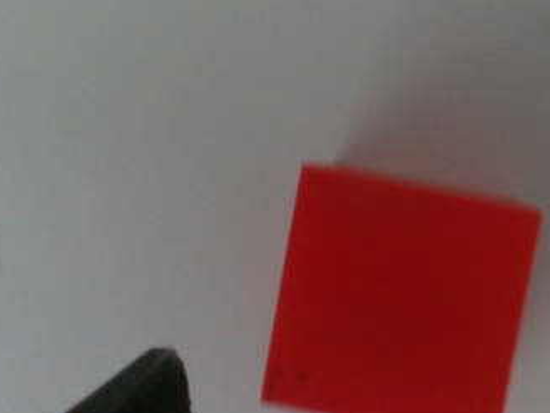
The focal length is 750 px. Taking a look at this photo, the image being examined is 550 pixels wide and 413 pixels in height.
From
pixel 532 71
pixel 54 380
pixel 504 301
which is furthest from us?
pixel 54 380

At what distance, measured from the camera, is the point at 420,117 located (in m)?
0.194

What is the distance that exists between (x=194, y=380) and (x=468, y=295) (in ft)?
0.286

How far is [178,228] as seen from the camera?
202mm

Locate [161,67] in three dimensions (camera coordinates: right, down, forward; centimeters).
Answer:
(-2.9, -3.6, 20.0)

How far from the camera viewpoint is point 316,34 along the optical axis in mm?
192

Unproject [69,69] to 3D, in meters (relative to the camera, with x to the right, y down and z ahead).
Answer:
(-0.053, -0.035, 0.205)

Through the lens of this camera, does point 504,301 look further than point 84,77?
No

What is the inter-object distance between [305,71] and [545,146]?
6.6 centimetres

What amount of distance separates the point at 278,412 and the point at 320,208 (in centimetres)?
7.5

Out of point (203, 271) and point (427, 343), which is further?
point (203, 271)

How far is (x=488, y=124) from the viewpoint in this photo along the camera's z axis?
192mm

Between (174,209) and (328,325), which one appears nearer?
(328,325)

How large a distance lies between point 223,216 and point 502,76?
0.081 m

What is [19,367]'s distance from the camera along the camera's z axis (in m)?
0.213

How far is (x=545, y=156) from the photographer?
0.625 feet

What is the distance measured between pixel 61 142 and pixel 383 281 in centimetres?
10.0

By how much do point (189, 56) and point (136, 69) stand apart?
1.5 centimetres

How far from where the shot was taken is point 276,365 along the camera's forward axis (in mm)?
156

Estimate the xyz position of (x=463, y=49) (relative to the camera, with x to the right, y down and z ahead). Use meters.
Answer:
(0.047, -0.040, 0.187)

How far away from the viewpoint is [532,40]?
0.611ft

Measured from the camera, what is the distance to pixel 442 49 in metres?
0.187

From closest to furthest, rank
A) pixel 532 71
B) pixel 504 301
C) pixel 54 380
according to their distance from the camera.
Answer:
pixel 504 301 < pixel 532 71 < pixel 54 380
